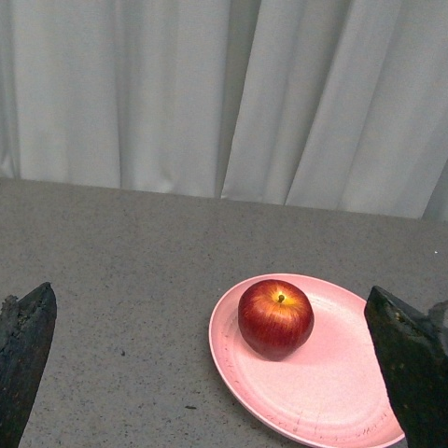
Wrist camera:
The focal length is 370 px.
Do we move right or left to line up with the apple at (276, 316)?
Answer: Right.
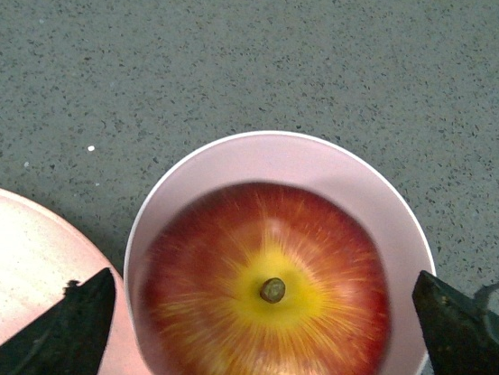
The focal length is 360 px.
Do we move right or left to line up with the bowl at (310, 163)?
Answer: Right.
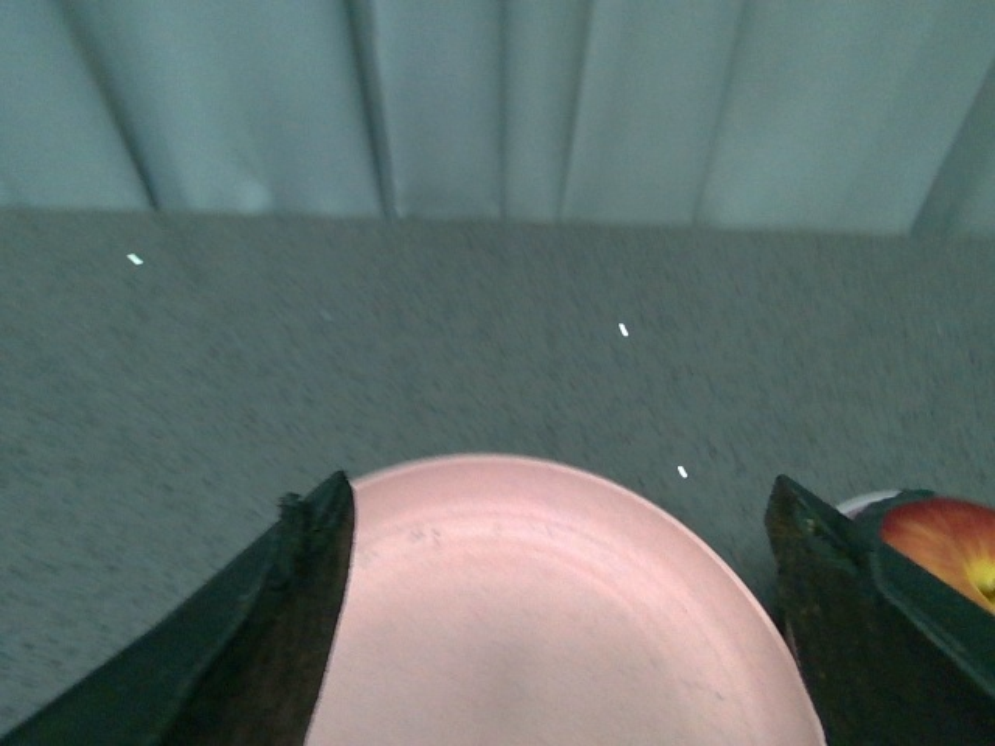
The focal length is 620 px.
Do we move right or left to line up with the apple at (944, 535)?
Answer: Right.
